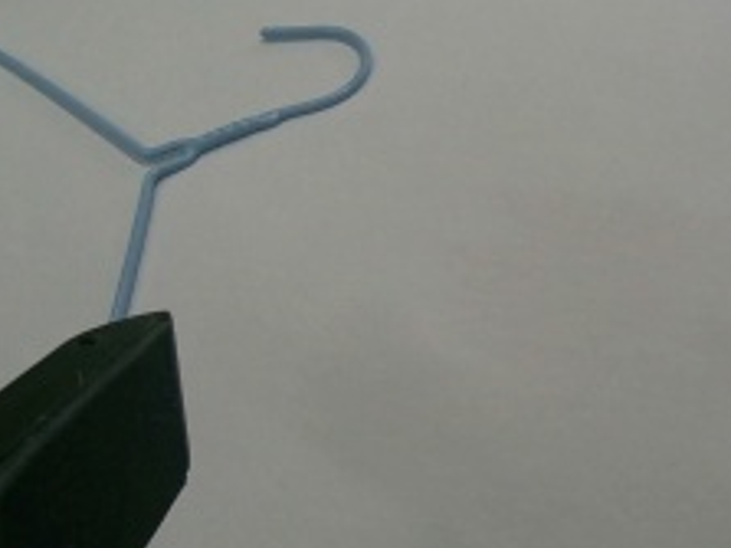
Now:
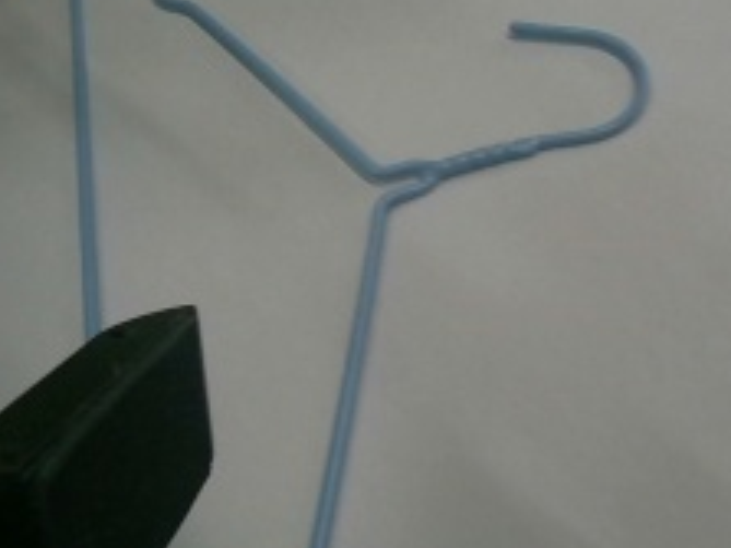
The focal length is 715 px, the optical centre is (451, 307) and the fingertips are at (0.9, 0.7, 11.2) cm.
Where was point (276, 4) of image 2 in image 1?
[70, 40]
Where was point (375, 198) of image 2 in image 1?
[144, 175]
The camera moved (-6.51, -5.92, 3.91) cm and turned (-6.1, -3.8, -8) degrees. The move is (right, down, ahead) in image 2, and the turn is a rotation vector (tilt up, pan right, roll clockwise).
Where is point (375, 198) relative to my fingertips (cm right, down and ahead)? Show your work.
Same point in image 1: (144, 175)
Lens distortion: small
Corrected for the turn = (144, 175) rotated by (6.1, 3.8, 8) degrees = (217, 60)
Disparity in x = 217 − 375 = -158 px
Pixels from centre = 217 − 451 = -234 px
Depth = (focal length × move right − pixels from centre × move ahead) ÷ disparity = (715 × (-6.51) − (-234) × 3.91) ÷ (-158) = (-4654.65 − (-914.94)) ÷ (-158) = -3739.71 ÷ (-158) = 23.7 cm
Right of the camera = (x − centre x) × depth ÷ focal length = (375 − 451) × 23.7 ÷ 715 = -2.5 cm
Down from the camera = (y − centre y) × depth ÷ focal length = (198 − 307) × 23.7 ÷ 715 = -3.6 cm
From the fingertips = (right, down, depth) − fingertips = (-2.5, -3.6, 23.7) − (0.9, 0.7, 11.2) = (-3.4, -4.3, 12.5) cm
If I closed now, would that point be between the fingertips? no
